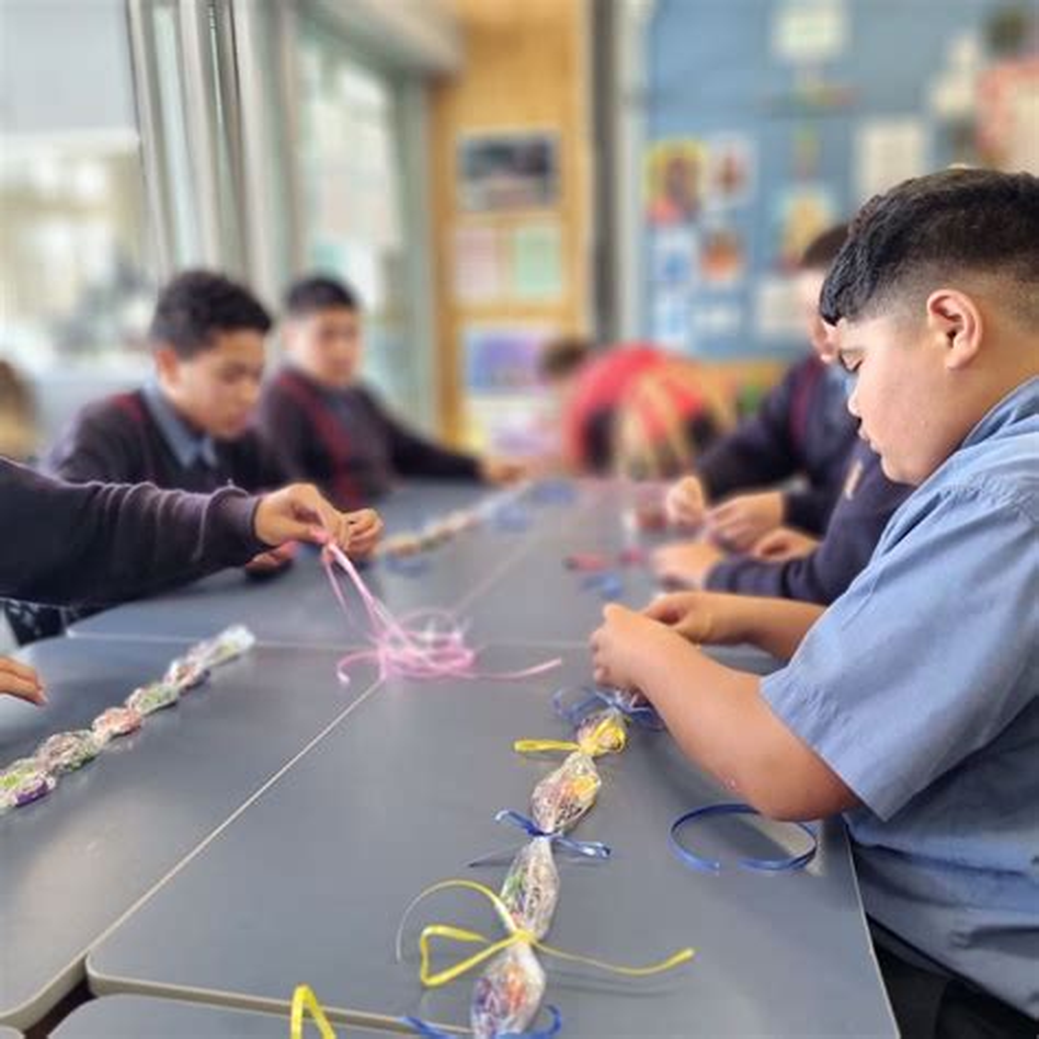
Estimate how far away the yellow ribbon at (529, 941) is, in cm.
62.9
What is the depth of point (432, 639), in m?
1.226
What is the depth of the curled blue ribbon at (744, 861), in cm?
73.0
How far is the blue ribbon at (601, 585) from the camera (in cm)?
152.4
